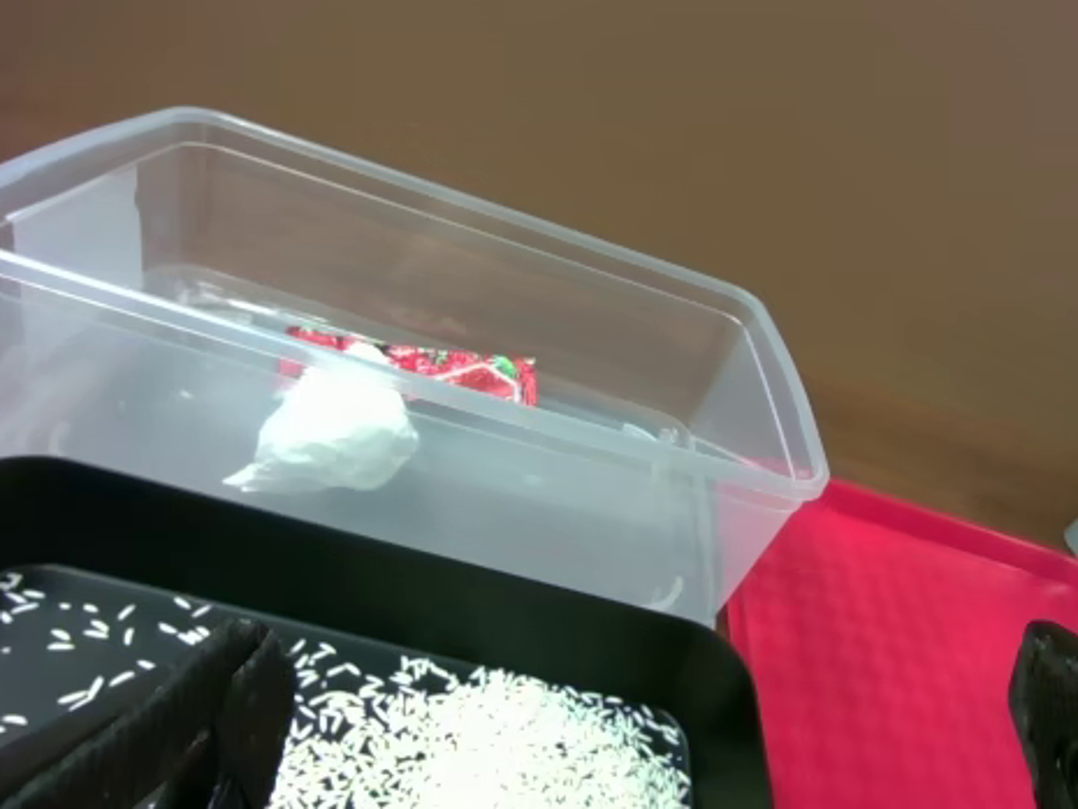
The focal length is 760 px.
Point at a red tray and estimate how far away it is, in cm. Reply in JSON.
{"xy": [891, 596], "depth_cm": 41.1}
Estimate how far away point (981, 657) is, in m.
0.40
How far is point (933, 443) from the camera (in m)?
0.61
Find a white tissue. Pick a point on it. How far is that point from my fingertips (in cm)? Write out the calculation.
Where the fingertips would meet: at (646, 660), depth ~ 9.5 cm
White tissue: at (339, 439), depth ~ 25.7 cm
Ahead = object depth - fingertip depth = 25.7 - 9.5 = 16.2 cm
Right of the fingertips ~ -10.6 cm
Down from the fingertips ~ -1.8 cm
Straight-line distance = sqrt(ahead**2 + right**2 + down**2) = sqrt(16.2**2 + (-10.6)**2 + (-1.8)**2) = 19.4 cm
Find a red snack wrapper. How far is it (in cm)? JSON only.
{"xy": [478, 369], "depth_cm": 41.8}
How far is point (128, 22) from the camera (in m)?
0.51
